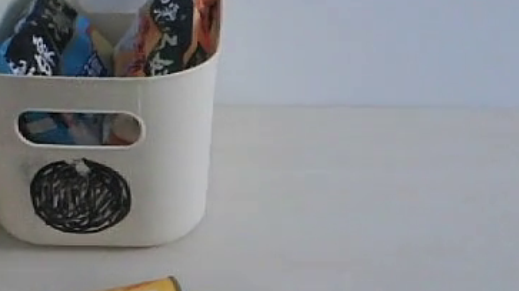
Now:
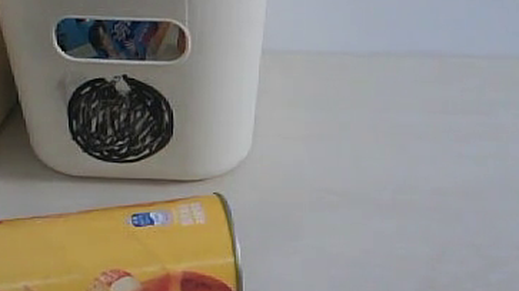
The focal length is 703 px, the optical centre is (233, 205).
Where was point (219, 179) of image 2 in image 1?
[175, 243]
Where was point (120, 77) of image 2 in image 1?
[80, 160]
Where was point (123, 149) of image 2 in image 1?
[84, 221]
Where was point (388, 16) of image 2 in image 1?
[332, 72]
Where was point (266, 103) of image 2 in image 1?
[219, 161]
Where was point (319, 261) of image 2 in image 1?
out of view
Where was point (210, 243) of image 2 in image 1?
out of view
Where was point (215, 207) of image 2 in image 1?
out of view
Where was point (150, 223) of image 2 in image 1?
out of view
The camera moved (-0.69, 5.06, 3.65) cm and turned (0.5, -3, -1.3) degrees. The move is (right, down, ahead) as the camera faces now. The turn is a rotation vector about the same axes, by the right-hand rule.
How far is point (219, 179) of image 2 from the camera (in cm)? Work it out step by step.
In image 1: (175, 243)
Lens distortion: small
Without the rotation = (175, 243) rotated by (-0.5, 3, 1.3) degrees = (211, 248)
Disparity in y = 248 - 179 = 69 px
Pixels from centre = 248 - 205 = 43 px
Depth = (focal length * move down - pixels from centre * move ahead) / disparity = (703 * 5.06 - 43 * 3.65) / 69 = (3557.18 - 156.95) / 69 = 3400.23 / 69 = 49.3 cm
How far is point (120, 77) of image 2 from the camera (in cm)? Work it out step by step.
In image 1: (80, 160)
Lens distortion: small
Without the rotation = (80, 160) rotated by (-0.5, 3, 1.3) degrees = (119, 164)
Disparity in y = 164 - 77 = 87 px
Pixels from centre = 164 - 205 = -41 px
Depth = (focal length * move down - pixels from centre * move ahead) / disparity = (703 * 5.06 - (-41) * 3.65) / 87 = (3557.18 - (-149.65)) / 87 = 3706.83 / 87 = 42.6 cm
